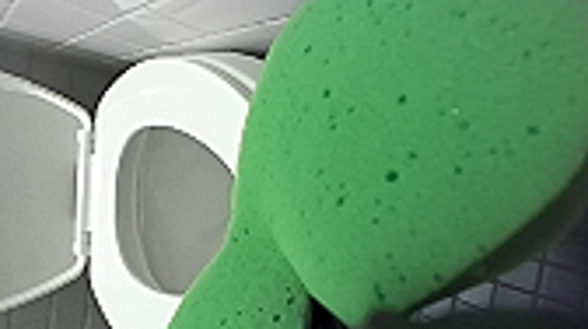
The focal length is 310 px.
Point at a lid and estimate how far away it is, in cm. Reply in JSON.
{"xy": [47, 131], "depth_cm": 48.8}
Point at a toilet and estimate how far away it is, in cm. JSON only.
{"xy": [117, 180], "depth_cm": 47.8}
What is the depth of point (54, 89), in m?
0.742
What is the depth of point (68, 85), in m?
0.761
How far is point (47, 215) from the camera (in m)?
0.488
